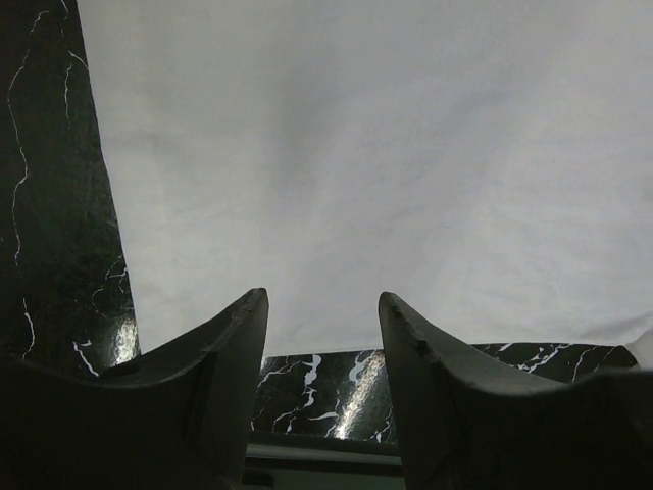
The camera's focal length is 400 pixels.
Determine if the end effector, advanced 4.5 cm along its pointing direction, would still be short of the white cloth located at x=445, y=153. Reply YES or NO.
YES

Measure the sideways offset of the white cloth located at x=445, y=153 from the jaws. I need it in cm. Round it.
right 7

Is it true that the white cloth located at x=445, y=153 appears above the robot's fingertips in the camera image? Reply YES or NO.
YES

